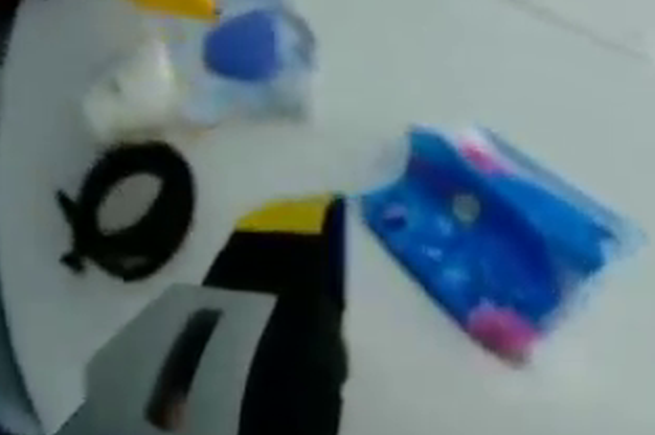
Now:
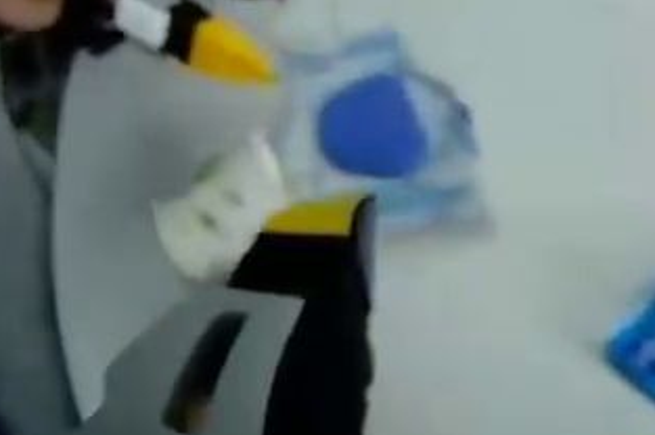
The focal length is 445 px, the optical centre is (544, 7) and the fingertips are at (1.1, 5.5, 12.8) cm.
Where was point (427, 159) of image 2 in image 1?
[276, 71]
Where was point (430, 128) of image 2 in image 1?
[283, 50]
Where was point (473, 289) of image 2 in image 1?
[284, 158]
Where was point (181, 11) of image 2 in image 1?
out of view
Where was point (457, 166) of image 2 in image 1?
[295, 75]
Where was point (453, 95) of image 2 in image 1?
[307, 28]
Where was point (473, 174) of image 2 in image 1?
[305, 81]
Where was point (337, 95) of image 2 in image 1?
[223, 22]
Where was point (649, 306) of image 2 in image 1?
[398, 177]
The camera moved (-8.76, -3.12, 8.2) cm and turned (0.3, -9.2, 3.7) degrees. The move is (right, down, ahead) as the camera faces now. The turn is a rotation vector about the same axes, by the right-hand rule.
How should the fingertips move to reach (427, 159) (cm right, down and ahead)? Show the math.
Same point in image 1: (276, 71)
Lens distortion: large, but it has little effect on this depth
Corrected for the turn = (276, 71) rotated by (-0.3, 9.2, -3.7) degrees = (370, 82)
Disparity in y = 82 − 159 = -77 px
Pixels from centre = 82 − 7 = 75 px
Depth = (focal length × move down − pixels from centre × move ahead) ÷ disparity = (445 × (-3.12) − 75 × 8.2) ÷ (-77) = (-1388.4 − 615) ÷ (-77) = -2003.4 ÷ (-77) = 26.0 cm
Right of the camera ≈ -7.3 cm
Down from the camera ≈ 9.6 cm
Offset = (right, down, depth) − fingertips = (-7.3, 9.6, 26.0) − (1.1, 5.5, 12.8) = (-8.4, 4.1, 13.2) cm
Between the fingers? no
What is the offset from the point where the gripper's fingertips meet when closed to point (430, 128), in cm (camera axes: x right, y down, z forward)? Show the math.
Same point in image 1: (283, 50)
Lens distortion: large, but it has little effect on this depth
Corrected for the turn = (283, 50) rotated by (-0.3, 9.2, -3.7) degrees = (374, 62)
Disparity in y = 62 − 128 = -66 px
Pixels from centre = 62 − 7 = 55 px
Depth = (focal length × move down − pixels from centre × move ahead) ÷ disparity = (445 × (-3.12) − 55 × 8.2) ÷ (-66) = (-1388.4 − 451) ÷ (-66) = -1839.4 ÷ (-66) = 27.9 cm
Right of the camera ≈ -7.6 cm
Down from the camera ≈ 8.0 cm
Offset = (right, down, depth) − fingertips = (-7.6, 8.0, 27.9) − (1.1, 5.5, 12.8) = (-8.7, 2.5, 15.1) cm
Between the fingers? no
